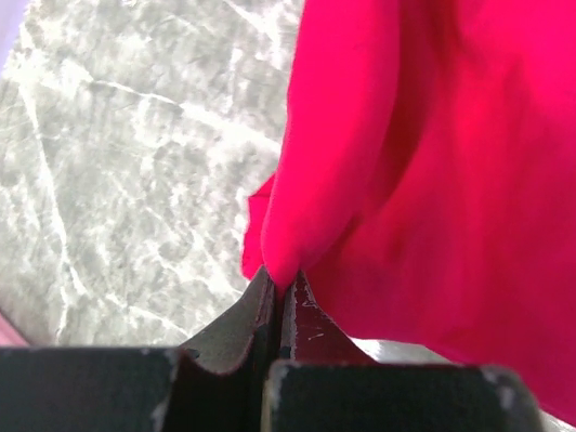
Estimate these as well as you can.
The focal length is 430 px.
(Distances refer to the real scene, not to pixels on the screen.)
The distance separating pixel column 457, row 296 and pixel column 65, row 321 is roughly 10.1 in.
Relative to the camera, pixel column 496, row 258 sits at a depth of 6.7 in.
The range from the camera to pixel column 155, row 77 is 10.5 in.
Pixel column 419, row 214 appears at a camera distance of 7.0 in.
Of pixel column 165, row 104 and pixel column 512, row 67, the one with the larger depth is pixel column 165, row 104.
The camera's distance to pixel column 457, row 296 comes out to 6.8 in.
